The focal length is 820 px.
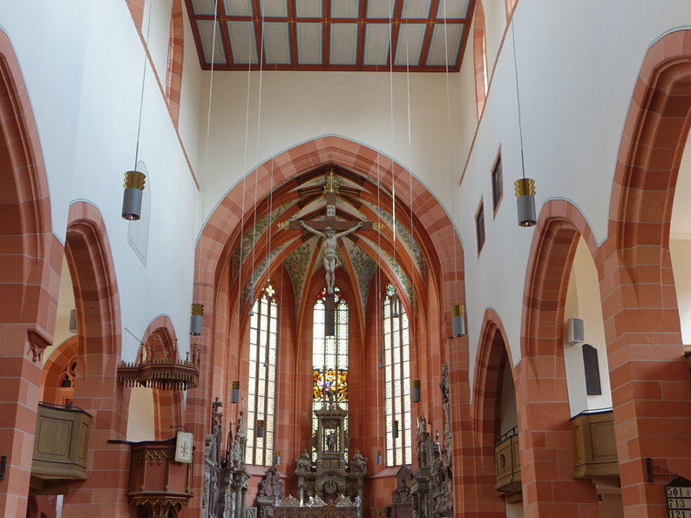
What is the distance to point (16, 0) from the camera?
8.83m

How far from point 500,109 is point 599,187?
5.66 meters

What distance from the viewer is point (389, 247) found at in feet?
85.9

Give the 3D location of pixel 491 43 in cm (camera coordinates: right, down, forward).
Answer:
(292, -431, 1660)

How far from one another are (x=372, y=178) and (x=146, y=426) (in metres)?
8.09

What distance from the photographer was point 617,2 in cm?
933

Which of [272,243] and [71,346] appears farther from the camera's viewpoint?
[272,243]

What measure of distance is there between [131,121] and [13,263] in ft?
16.4

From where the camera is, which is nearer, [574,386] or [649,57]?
[649,57]

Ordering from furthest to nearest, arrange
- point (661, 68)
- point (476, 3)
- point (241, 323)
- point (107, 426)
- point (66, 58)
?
1. point (241, 323)
2. point (476, 3)
3. point (107, 426)
4. point (66, 58)
5. point (661, 68)

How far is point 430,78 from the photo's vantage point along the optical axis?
68.6 ft

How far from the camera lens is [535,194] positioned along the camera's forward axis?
12.4m

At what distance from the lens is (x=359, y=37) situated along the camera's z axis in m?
19.9

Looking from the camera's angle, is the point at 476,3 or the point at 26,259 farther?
the point at 476,3

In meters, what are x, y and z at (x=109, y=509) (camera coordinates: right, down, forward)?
(-3.64, 3.87, 12.45)

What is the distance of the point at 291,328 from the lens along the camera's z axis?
3008 cm

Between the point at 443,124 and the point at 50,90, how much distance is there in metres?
12.2

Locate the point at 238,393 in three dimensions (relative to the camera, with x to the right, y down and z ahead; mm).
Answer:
(-3136, 3930, 23786)

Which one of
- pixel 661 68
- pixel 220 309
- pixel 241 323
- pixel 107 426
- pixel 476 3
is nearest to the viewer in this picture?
pixel 661 68

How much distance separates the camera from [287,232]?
2571cm

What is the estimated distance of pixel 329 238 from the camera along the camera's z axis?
20.8 metres

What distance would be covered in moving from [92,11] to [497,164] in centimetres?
761

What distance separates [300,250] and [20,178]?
20.6m
